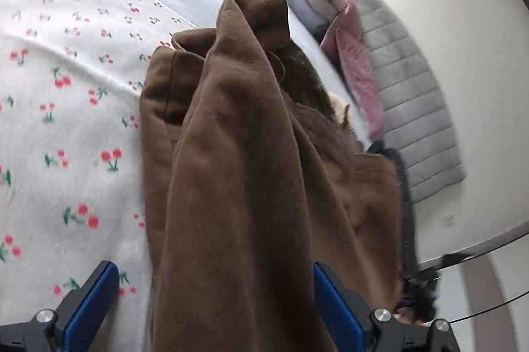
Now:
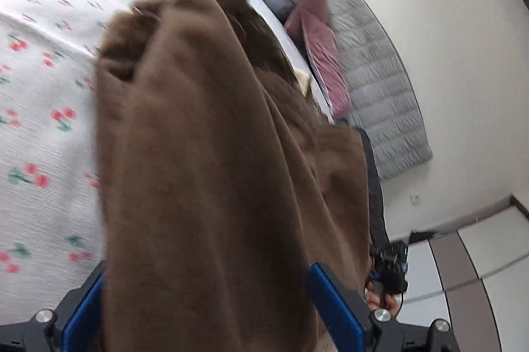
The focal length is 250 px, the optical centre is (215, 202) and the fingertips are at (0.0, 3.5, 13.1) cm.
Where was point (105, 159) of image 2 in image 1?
[152, 204]
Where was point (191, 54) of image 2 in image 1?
[233, 108]
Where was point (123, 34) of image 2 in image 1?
[164, 72]
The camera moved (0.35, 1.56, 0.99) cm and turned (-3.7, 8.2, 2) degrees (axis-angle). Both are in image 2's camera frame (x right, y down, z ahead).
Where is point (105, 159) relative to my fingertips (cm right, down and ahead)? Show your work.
Match in image 1: (152, 204)
Lens distortion: too large to triangulate
Estimated depth ~ 12.1 cm
Right of the camera ~ -5.7 cm
Down from the camera ~ -2.2 cm
Offset = (right, down, depth) - fingertips = (-5.7, -2.2, 12.1) - (0.0, 3.5, 13.1) = (-5.7, -5.7, -1.0) cm
Between the fingers? no
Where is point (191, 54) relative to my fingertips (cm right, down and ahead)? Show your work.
Match in image 1: (233, 108)
Lens distortion: too large to triangulate
Estimated depth ~ 11.5 cm
Right of the camera ~ -1.2 cm
Down from the camera ~ -7.8 cm
Offset = (right, down, depth) - fingertips = (-1.2, -7.8, 11.5) - (0.0, 3.5, 13.1) = (-1.2, -11.3, -1.6) cm
Between the fingers? no
